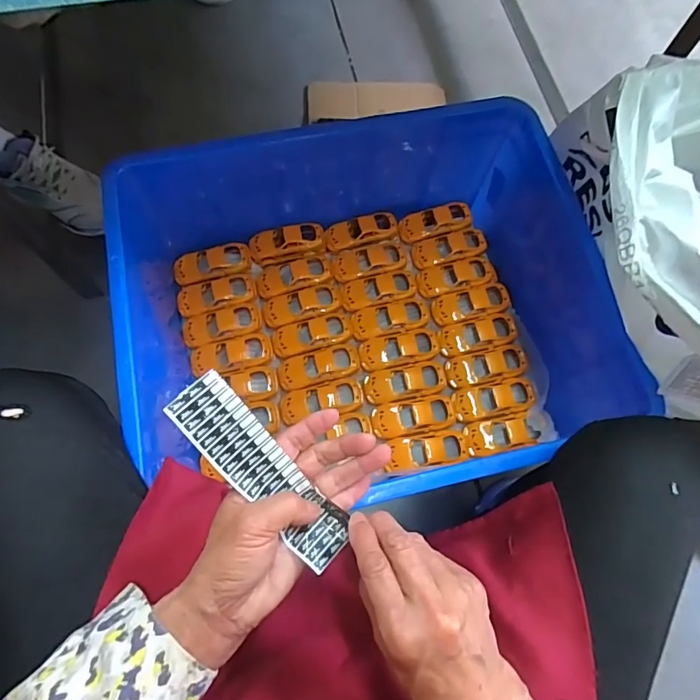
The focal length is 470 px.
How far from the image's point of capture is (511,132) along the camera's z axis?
0.689 m

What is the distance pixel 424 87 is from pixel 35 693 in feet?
4.114

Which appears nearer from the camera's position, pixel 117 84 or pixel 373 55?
pixel 117 84

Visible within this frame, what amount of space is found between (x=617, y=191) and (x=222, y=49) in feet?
3.452

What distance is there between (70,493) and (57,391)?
10.6 centimetres

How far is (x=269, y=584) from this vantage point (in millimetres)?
294

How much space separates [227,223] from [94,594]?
62.8 centimetres

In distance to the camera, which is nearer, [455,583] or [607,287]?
[455,583]

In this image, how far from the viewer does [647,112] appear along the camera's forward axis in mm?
455

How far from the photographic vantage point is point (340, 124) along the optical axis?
788 millimetres

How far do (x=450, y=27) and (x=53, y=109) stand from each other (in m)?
0.964

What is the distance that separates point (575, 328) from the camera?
0.711 m

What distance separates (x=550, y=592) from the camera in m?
0.377

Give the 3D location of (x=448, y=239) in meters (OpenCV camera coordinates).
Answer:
(0.174, -0.195, 0.830)

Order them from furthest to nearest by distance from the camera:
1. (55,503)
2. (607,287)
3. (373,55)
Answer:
(373,55)
(607,287)
(55,503)

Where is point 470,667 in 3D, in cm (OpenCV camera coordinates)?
(6.7, 17.7, 26.2)

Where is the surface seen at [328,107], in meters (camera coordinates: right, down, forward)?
(-0.050, -0.566, 1.095)

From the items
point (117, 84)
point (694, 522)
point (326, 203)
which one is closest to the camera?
point (694, 522)

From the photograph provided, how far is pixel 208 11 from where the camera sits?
119.1cm

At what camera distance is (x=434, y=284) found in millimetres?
828

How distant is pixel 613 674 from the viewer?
0.345 metres

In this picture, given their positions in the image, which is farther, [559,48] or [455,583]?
[559,48]

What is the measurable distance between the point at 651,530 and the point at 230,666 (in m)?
0.343
